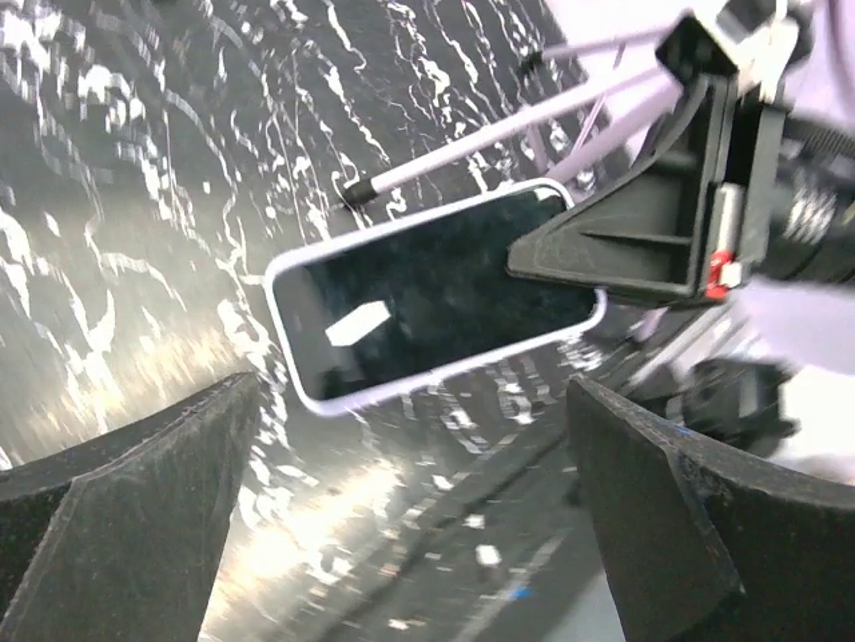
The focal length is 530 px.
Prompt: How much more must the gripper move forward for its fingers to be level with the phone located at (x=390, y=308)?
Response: approx. 7.7 cm

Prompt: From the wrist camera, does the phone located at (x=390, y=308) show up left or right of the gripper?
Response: left

